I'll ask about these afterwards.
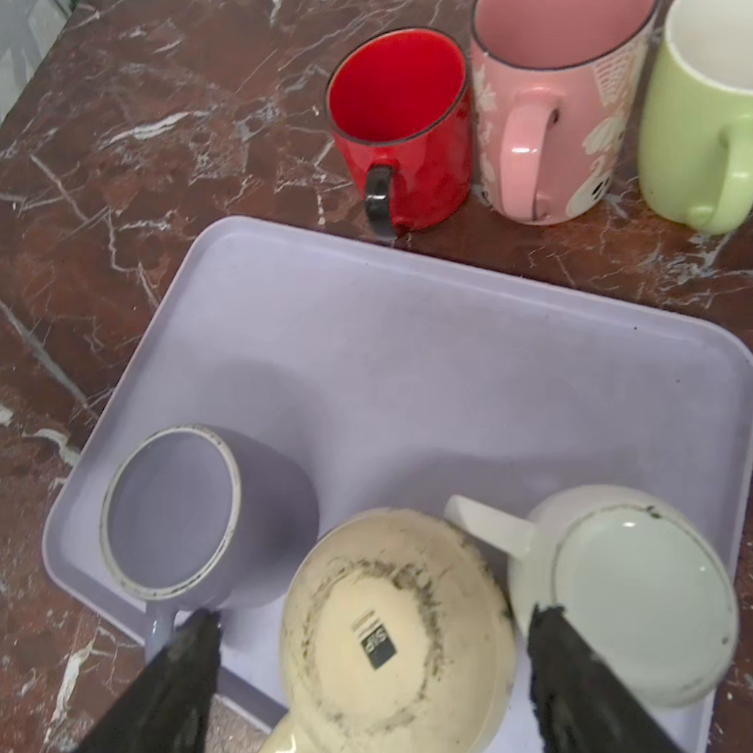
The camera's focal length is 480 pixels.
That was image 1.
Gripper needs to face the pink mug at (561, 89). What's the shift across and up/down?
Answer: 3.6 inches right and 3.6 inches up
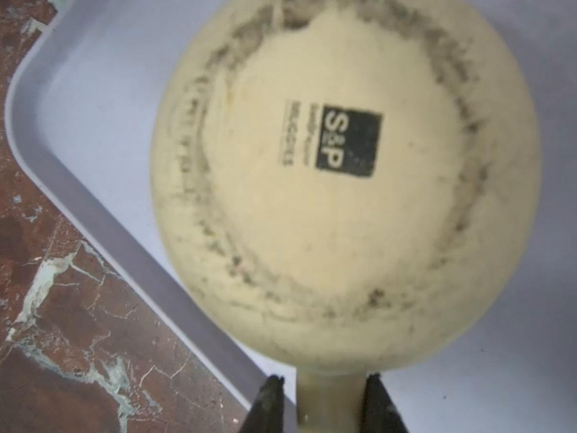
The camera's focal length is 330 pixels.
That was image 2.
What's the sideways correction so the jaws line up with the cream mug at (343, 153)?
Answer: 0.2 inches right
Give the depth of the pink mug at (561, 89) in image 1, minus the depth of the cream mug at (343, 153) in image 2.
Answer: 6.5 inches
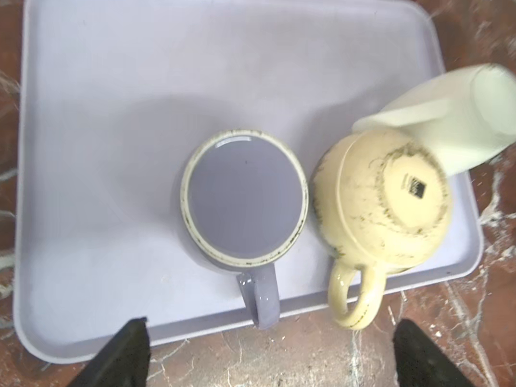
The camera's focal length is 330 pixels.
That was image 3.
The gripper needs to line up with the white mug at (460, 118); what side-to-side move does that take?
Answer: 5.3 inches right
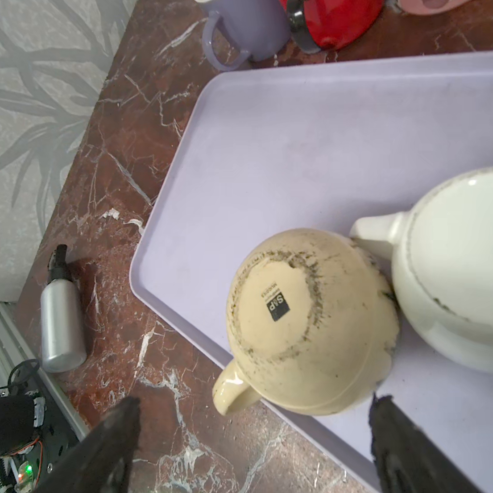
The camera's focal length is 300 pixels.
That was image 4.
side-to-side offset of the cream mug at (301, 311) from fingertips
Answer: 1.0 inches right
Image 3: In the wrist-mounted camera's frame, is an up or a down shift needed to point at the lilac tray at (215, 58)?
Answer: up
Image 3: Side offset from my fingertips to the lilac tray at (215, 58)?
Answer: 2.0 inches left
